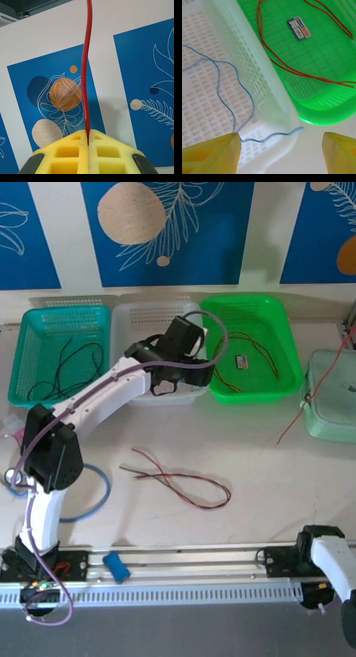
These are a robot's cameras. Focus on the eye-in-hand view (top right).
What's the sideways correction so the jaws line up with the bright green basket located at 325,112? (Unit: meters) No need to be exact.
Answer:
Just about 0.06 meters right.
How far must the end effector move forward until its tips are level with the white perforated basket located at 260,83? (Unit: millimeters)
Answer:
Around 117 millimeters forward.
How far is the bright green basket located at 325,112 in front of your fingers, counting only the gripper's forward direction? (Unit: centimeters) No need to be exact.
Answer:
Approximately 9 centimeters.
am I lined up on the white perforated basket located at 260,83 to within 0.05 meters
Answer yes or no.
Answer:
Yes.
